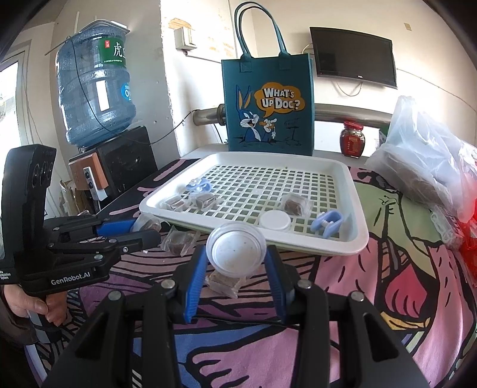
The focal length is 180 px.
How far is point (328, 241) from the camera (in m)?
0.161
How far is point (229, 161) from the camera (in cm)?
42.5
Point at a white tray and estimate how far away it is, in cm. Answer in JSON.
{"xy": [250, 182], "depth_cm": 34.0}
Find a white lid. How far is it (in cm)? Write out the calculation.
Position in the image: (275, 220)
Edges: (259, 219), (290, 221)
Size in pixels = sqrt((290 - 259)^2 + (221 - 219)^2) = 31 px
True size ≈ 3.9 cm
Distance from the camera = focal length * true size / size in pixels = 180 * 3.9 / 31 = 22.6 cm
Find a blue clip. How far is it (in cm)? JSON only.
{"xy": [330, 220], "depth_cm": 20.1}
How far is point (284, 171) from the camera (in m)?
0.371
